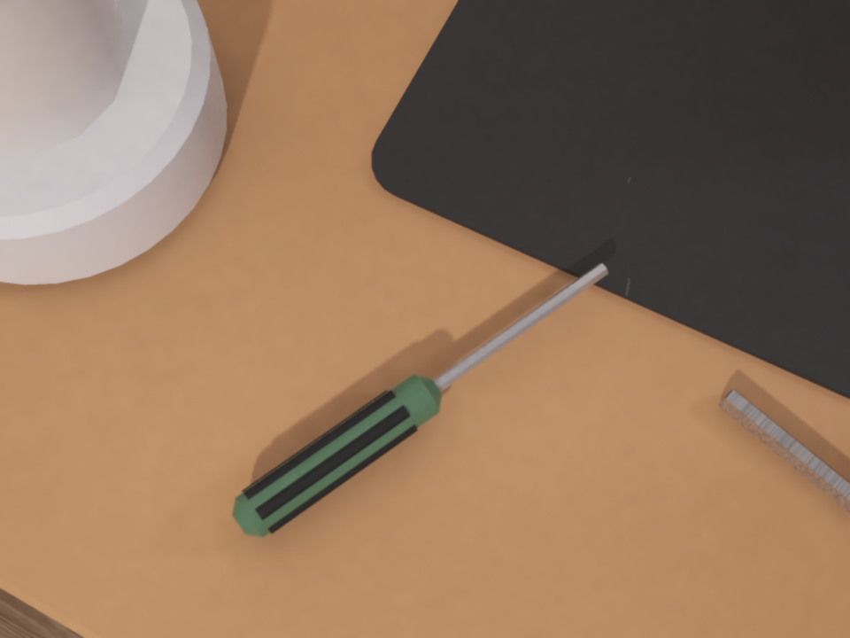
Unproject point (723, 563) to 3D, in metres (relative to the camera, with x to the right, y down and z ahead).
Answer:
(0.071, 0.058, 0.289)

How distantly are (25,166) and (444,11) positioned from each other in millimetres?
127

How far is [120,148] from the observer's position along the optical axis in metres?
0.291

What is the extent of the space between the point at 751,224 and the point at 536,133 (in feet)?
0.205

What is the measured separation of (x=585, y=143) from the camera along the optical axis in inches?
12.92

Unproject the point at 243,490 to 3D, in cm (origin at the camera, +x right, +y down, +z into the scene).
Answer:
(-4.3, 4.1, 28.7)

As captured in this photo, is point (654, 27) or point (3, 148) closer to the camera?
point (3, 148)

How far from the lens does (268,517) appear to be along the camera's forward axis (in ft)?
0.919

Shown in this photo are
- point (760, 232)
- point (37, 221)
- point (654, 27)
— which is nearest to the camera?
point (37, 221)

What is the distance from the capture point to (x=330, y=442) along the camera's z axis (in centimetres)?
28.5

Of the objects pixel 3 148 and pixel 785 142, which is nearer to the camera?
pixel 3 148

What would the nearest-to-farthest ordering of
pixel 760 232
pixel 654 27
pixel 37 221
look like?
pixel 37 221, pixel 760 232, pixel 654 27

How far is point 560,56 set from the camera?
0.338m

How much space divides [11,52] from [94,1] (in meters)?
0.026

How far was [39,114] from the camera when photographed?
27.8 cm

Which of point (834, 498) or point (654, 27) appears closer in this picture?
point (834, 498)

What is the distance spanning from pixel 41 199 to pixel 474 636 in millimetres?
145

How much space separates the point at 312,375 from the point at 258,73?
3.58 inches

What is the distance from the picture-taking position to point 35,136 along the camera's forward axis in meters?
0.284

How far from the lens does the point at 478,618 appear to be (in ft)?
0.932

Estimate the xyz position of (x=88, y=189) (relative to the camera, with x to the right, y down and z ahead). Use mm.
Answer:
(-80, -31, 287)

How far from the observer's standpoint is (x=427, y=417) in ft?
0.957

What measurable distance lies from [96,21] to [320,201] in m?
0.077
